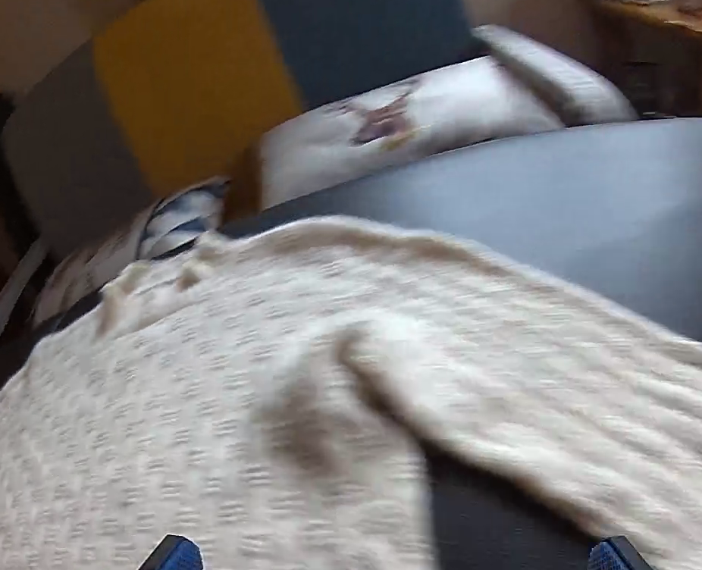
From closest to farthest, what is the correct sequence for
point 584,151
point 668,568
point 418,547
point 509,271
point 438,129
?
point 668,568 → point 418,547 → point 509,271 → point 584,151 → point 438,129

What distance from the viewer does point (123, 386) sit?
12.97 inches

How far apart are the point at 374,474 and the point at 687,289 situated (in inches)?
8.61

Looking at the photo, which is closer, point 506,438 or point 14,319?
point 506,438

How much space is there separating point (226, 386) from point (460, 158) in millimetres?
300

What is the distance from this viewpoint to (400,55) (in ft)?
2.806

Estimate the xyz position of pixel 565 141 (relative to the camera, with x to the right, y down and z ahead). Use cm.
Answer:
(20.0, -15.0, 40.5)

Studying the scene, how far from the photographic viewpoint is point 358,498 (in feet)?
0.645

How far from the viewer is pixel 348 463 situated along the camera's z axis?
0.212 m

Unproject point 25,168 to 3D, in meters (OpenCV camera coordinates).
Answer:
(-0.823, -0.351, 0.952)

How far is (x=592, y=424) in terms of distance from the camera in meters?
0.196

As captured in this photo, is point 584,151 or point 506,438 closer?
point 506,438

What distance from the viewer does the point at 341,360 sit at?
0.263 metres

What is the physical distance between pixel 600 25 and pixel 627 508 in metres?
1.289

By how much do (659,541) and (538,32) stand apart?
1.259 meters

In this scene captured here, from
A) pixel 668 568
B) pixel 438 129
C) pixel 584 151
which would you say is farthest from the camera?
pixel 438 129

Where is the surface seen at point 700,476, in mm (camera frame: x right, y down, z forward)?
(156, 77, 151)

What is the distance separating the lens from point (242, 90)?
893mm

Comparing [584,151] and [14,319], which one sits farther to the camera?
[14,319]

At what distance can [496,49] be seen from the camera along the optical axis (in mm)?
771

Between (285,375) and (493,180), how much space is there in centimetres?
24.4

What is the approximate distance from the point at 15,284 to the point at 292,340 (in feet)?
3.312

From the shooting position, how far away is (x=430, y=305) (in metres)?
0.284
